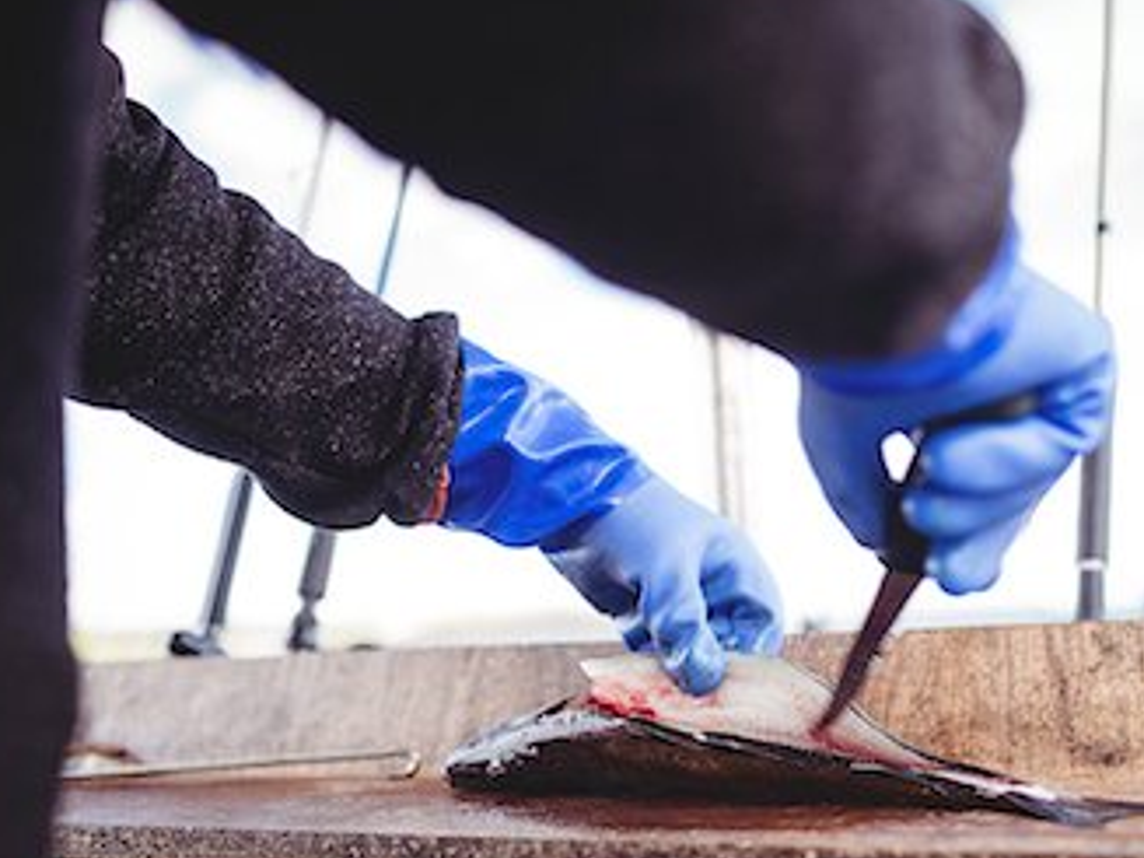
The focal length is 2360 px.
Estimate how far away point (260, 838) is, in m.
1.179
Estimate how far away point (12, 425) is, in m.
0.786
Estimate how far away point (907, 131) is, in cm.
78.8
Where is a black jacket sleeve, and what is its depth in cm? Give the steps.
Position in the image: (257, 337)
Edges: (99, 197), (428, 499)
Size in the image = sqrt((428 - 99)**2 + (499 - 197)**2) = 447 px
Real size ~ 24.1 cm
Distance = focal length * real size / size in the image = 2360 * 24.1 / 447 = 127.2 cm
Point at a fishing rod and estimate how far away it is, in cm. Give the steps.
Position in the image: (246, 478)
Edges: (197, 653), (330, 120)
Size in the image = sqrt((330 - 197)**2 + (653 - 120)**2) = 549 px
Real size ~ 59.1 cm
Distance = focal length * real size / size in the image = 2360 * 59.1 / 549 = 254.1 cm
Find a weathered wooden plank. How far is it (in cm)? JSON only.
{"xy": [760, 842], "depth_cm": 103.5}
